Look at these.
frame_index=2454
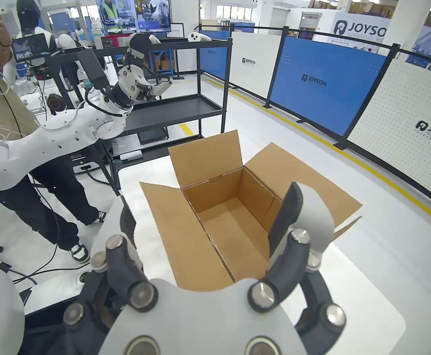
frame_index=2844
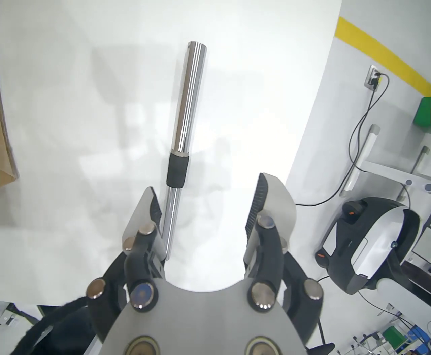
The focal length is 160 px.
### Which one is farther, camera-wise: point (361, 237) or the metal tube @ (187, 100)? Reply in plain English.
Farther: point (361, 237)

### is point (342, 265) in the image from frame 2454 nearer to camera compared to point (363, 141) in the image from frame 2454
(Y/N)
Y

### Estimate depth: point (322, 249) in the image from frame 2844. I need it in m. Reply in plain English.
I'd say 1.13 meters.

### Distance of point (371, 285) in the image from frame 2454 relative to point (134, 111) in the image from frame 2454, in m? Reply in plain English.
Best guess: 1.30 meters.

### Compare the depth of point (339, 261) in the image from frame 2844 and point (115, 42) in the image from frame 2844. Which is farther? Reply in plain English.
Point (339, 261) in the image from frame 2844 is farther.

